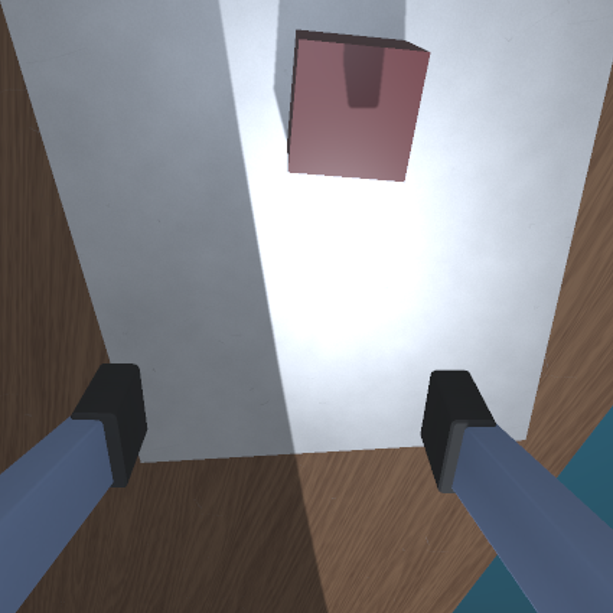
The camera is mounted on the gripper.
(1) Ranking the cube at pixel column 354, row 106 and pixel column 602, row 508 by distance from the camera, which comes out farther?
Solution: That's pixel column 602, row 508.
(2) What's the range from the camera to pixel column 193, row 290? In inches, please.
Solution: About 10.8in.
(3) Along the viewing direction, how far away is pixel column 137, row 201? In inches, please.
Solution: Approximately 9.9in.
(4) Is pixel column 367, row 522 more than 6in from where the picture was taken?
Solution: yes
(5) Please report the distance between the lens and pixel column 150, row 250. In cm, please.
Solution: I'd estimate 26.3cm.
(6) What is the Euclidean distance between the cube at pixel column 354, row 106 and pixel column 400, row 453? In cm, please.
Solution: ~22.8cm
